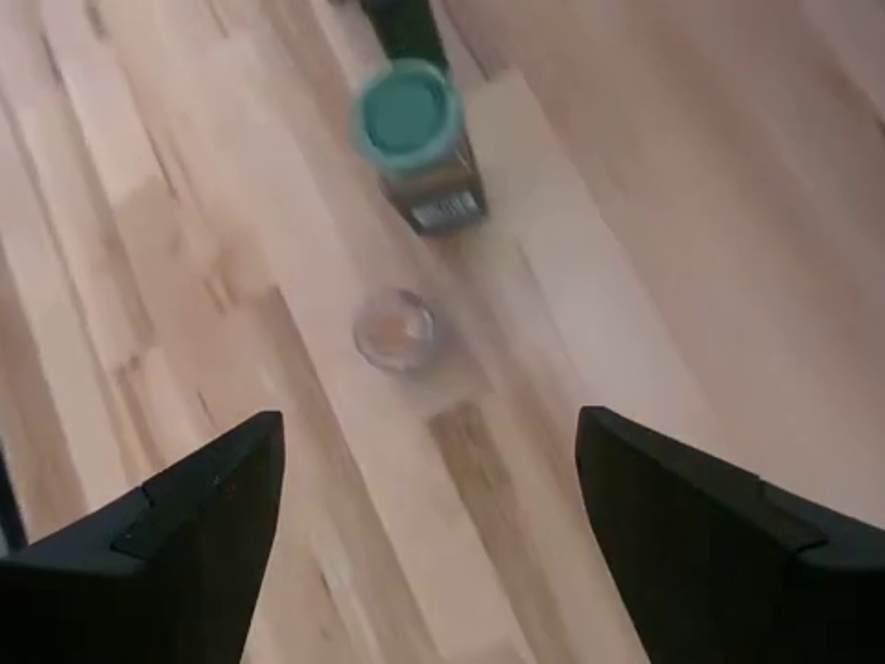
| wrist-cam vertical offset from the gripper axis to the green-lidded jar located at column 410, row 113 (centimetres; count up as positive) | +5 |
| gripper advance needed to reach the green-lidded jar located at column 410, row 113 (centimetres) | 16 |
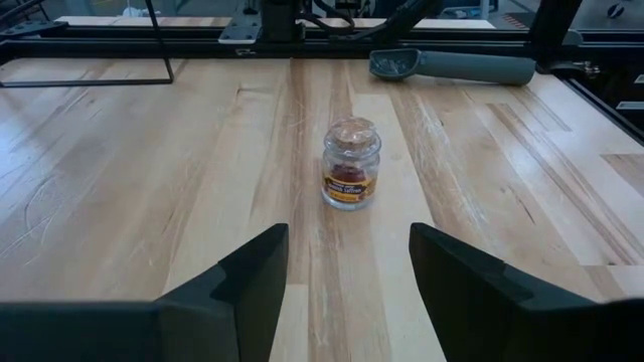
| wrist-cam vertical offset from the gripper axis to the jar located at column 352, row 140 (centimetres; positive means up) | +1 |
| gripper advance needed to reach the jar located at column 352, row 140 (centimetres) | 11 |
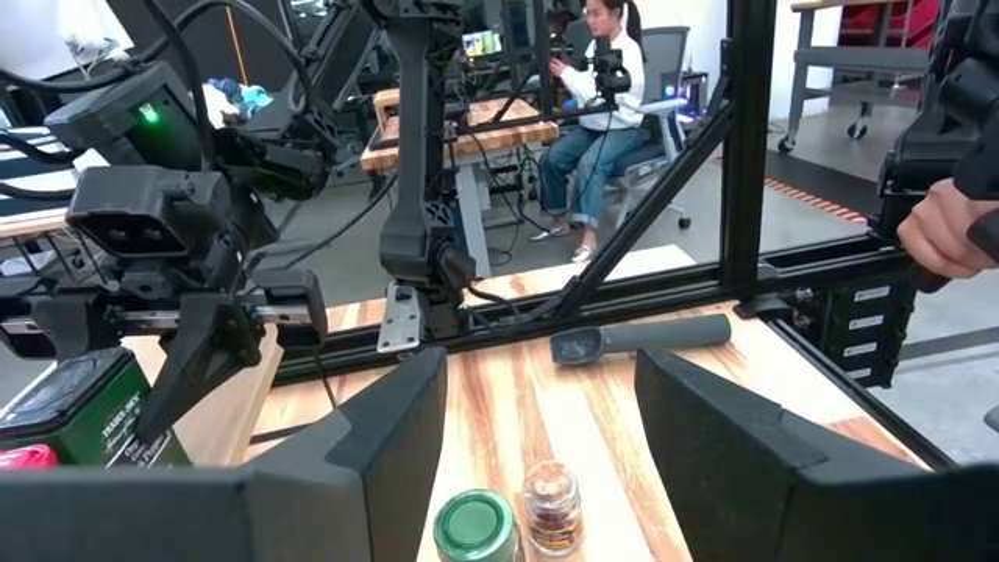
| wrist-cam vertical offset from the gripper axis to the green-lidded jar located at column 476, row 533 (centimetres; count up as positive) | -16 |
| gripper advance needed to reach the green-lidded jar located at column 476, row 533 (centimetres) | 11 |
